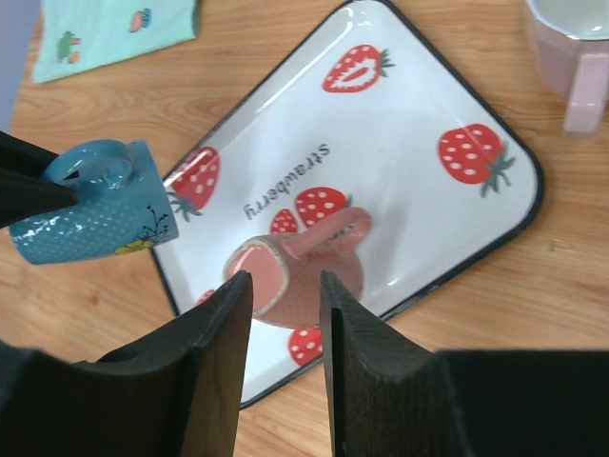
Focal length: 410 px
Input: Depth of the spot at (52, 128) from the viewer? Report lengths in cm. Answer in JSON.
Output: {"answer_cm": 63.7}
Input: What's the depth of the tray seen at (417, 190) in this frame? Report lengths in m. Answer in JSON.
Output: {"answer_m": 0.338}
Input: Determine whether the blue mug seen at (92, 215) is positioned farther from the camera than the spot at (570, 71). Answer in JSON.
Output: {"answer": true}
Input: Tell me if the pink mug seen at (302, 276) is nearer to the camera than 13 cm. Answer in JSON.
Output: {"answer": false}
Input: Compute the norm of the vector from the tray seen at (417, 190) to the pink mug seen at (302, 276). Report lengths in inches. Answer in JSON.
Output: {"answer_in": 5.1}
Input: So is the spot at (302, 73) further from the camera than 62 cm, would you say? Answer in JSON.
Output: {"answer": false}
